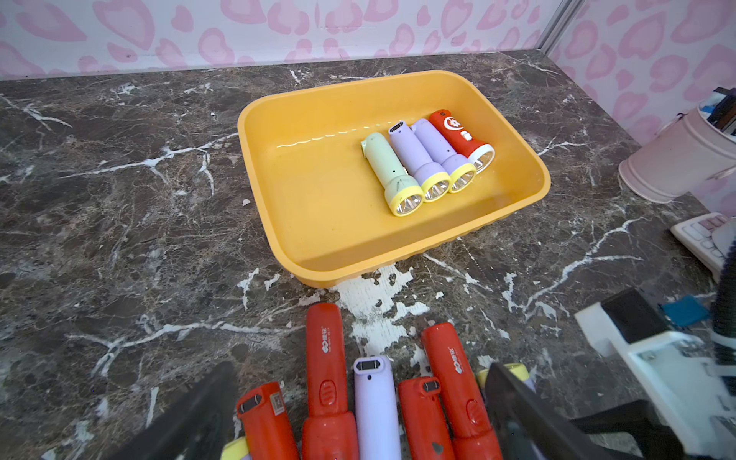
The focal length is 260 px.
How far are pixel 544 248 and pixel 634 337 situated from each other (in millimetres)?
219

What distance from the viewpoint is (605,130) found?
0.515m

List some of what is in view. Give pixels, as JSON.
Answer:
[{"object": "yellow-orange storage box", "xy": [259, 167]}]

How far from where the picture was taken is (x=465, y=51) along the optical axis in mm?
622

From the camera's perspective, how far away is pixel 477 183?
39.7 centimetres

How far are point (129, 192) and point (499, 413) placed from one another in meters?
0.423

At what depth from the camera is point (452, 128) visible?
40.3 cm

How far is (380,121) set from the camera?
42.2cm

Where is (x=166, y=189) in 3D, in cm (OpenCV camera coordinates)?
(-24.8, -4.6, 33.1)

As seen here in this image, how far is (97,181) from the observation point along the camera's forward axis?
0.326 metres

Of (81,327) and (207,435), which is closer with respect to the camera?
(207,435)

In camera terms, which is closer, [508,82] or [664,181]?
[664,181]

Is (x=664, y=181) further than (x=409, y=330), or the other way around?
(x=664, y=181)

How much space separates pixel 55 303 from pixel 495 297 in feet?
1.545

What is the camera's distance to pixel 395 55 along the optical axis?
0.574 metres

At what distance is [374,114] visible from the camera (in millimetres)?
410

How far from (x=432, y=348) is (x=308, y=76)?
468 mm

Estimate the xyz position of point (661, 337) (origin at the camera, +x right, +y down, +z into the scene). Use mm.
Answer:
(178, 61, 152)
